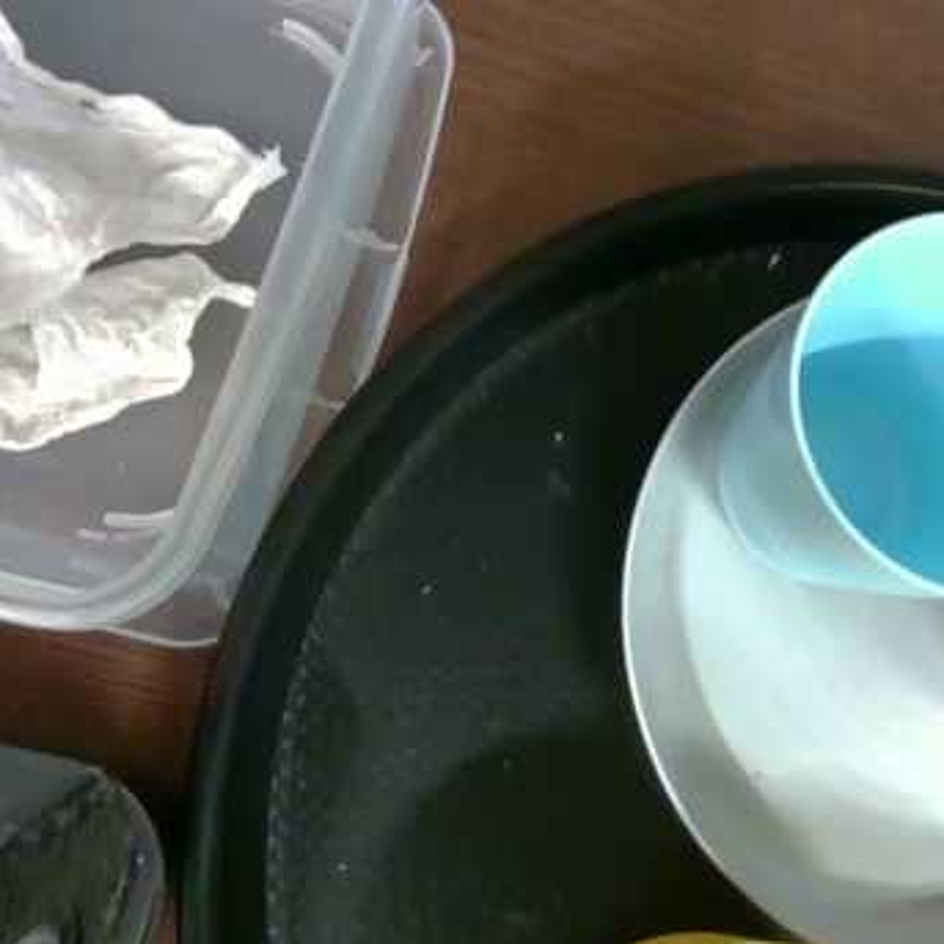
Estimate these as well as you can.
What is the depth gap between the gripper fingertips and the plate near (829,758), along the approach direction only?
Roughly 0.117 m.
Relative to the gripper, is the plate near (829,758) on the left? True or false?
False.
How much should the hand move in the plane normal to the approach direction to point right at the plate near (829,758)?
0.071 m right, then 0.099 m down.
